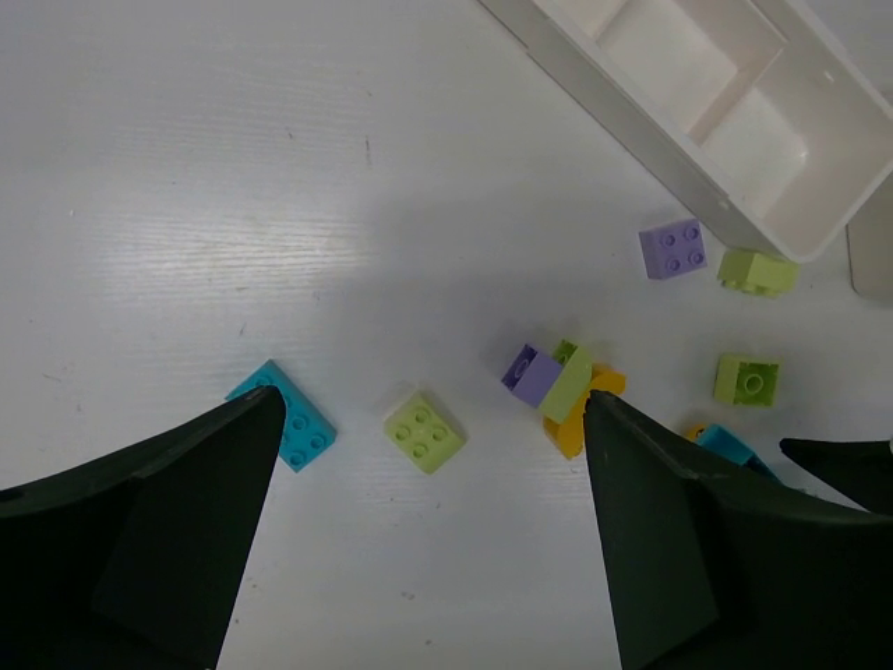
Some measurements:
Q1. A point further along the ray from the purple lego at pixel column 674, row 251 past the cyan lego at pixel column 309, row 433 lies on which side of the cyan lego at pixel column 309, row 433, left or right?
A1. left

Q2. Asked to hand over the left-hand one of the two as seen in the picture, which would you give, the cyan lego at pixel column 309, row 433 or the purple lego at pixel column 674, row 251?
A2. the cyan lego

